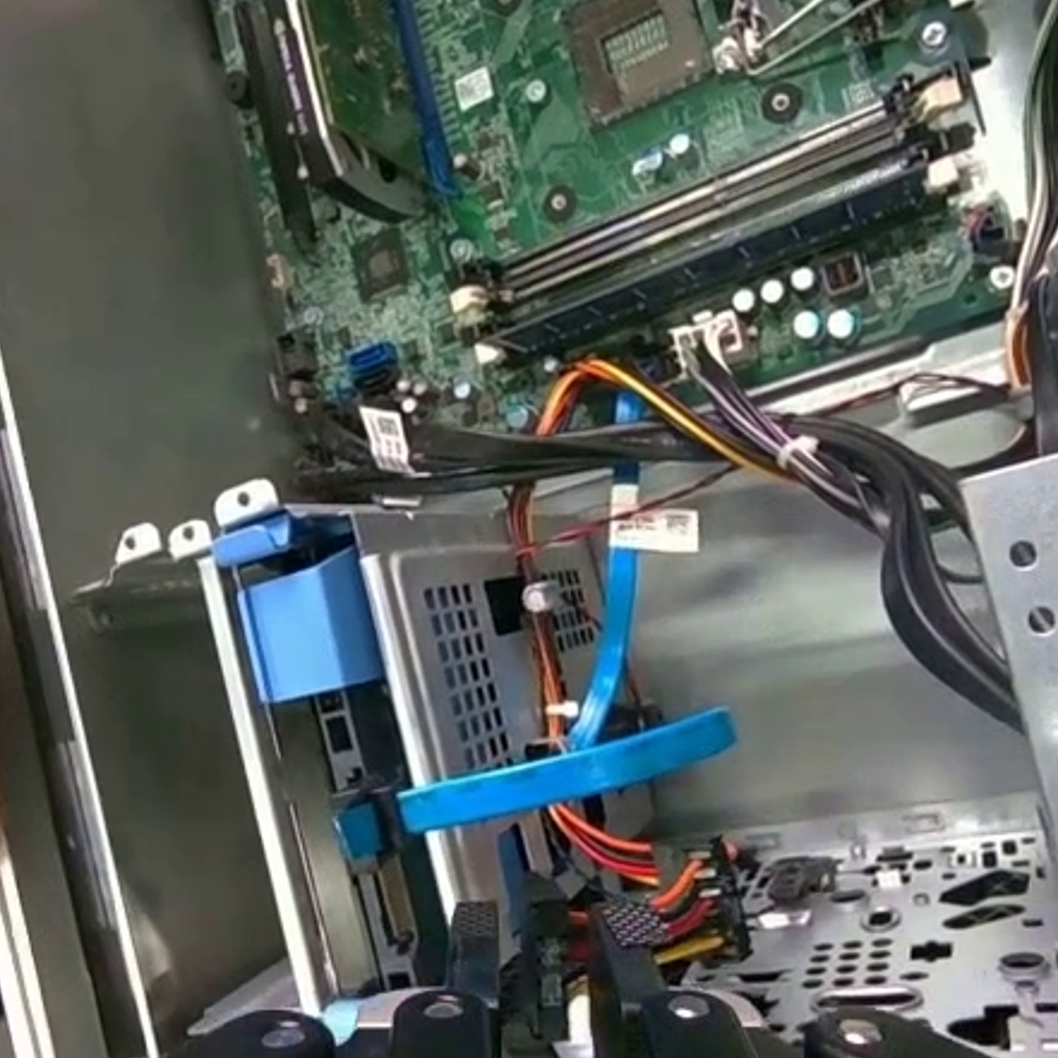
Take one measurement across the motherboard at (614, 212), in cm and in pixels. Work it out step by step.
Real span ≈ 26.2 cm
Endpoints: (260, 212), (1004, 212)
Span in the image = 1004 - 260 = 744 px
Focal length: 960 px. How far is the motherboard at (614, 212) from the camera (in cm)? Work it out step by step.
Depth = focal length · real span / span in the image = 960 · 26.2 / 744 = 33.8 cm
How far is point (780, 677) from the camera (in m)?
0.317
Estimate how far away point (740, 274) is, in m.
0.284
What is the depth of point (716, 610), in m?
0.325
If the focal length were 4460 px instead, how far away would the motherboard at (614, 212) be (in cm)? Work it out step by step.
Depth = focal length · real span / span in the image = 4460 · 26.2 / 744 = 157.1 cm
